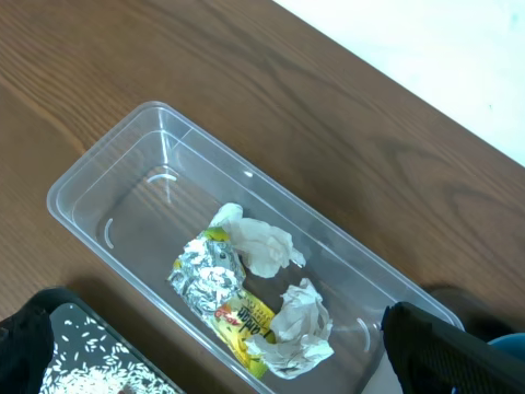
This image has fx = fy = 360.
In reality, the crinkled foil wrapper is sixty-five millimetres wide.
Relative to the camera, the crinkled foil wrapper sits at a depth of three hundred fifteen millimetres.
